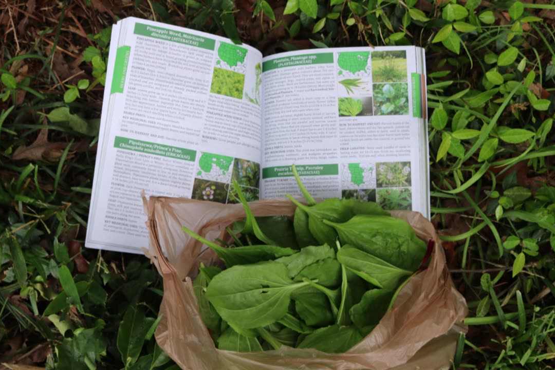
(1) Compute the norm of the vector from the pile of green leaves seen at <305, 276> to the right book page seen at <347, 126>. Use inches. Digits only.
Solution: 6.3
(2) will need to grip the left book page seen at <172, 126>, how wide is it
Use inches. Digits only.
Solution: 6.1
(3) The foraging field guide book seen at <253, 126>: how long in inches? Digits only.
Solution: 11.7
(4) Any idea how far the foraging field guide book seen at <253, 126> is from the left book page seen at <172, 126> in inches? Digits only.
Solution: 2.9
(5) I'd like the distance from the camera to the foraging field guide book seen at <253, 126>. Use inches. Digits only.
Solution: 21.6
